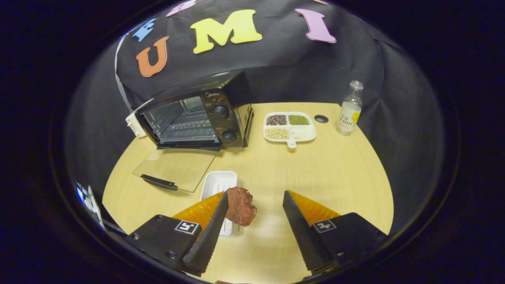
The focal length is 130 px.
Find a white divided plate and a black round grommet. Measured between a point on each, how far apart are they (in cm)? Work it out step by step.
White divided plate: pixel (302, 133), depth ≈ 35.0 cm
Black round grommet: pixel (321, 118), depth ≈ 41.4 cm
Difference in the image plane ≈ 13.2 cm
Depth difference = 41.4 − 35.0 = 6.4 cm
Straight-line distance = √(difference in the image plane² + depth difference²) = √(13.2² + 6.4²) = 14.7 cm
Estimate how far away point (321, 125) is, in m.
0.389
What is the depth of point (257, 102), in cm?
63.1
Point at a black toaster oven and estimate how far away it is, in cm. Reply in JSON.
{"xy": [197, 114], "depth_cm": 46.3}
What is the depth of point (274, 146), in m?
0.348
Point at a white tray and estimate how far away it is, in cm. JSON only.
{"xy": [217, 183], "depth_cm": 25.7}
